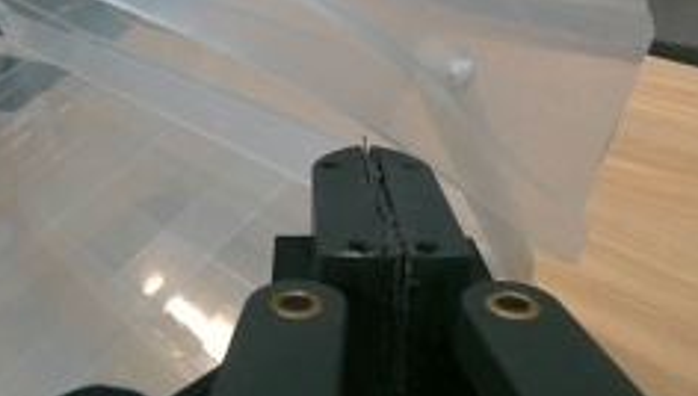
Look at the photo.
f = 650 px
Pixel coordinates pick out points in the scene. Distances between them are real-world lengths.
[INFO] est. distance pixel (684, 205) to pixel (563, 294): 92 mm
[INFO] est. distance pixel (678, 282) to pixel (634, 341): 43 mm
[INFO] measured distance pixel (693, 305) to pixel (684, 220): 56 mm
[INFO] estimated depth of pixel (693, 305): 325 mm
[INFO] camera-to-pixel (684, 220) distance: 360 mm
